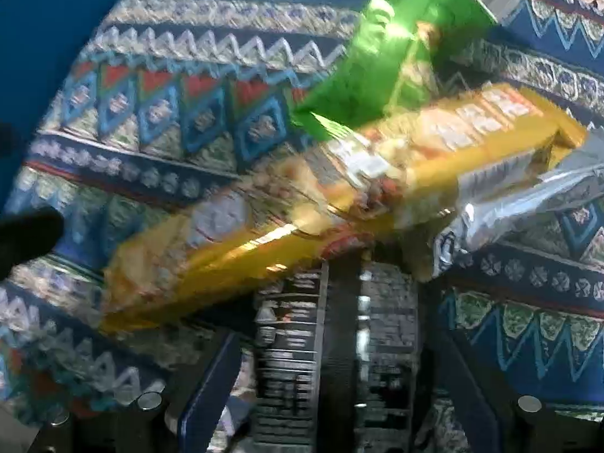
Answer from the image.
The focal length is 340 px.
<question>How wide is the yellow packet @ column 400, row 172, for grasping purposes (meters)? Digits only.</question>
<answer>0.040</answer>
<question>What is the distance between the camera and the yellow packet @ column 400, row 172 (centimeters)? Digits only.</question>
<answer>10.6</answer>
